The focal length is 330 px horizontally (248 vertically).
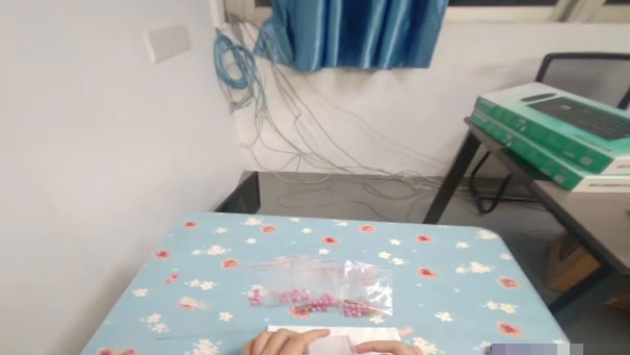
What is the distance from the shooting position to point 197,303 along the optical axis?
1.361 ft

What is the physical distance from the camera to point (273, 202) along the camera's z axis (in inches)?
75.05

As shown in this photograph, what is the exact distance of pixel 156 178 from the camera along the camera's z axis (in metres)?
0.963

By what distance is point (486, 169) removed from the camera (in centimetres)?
209.4

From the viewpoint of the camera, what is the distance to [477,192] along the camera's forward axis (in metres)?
2.046

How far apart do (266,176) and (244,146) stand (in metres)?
0.269

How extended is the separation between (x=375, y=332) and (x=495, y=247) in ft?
1.035

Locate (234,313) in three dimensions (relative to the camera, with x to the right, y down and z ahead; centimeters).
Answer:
(-10.9, 24.2, 39.9)

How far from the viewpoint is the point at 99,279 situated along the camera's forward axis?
64.1 cm

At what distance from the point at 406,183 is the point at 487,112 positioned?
117.2 centimetres

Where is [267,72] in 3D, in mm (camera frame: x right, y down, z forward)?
(-253, -670, 1879)

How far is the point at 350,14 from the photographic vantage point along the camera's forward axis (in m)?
1.626

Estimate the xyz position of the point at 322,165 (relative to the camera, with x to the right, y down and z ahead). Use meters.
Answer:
(0.034, -0.083, 2.173)

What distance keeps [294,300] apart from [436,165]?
198.6cm

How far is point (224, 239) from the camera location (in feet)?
1.838

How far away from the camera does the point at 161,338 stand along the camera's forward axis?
352mm

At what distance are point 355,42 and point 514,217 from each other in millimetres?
1299
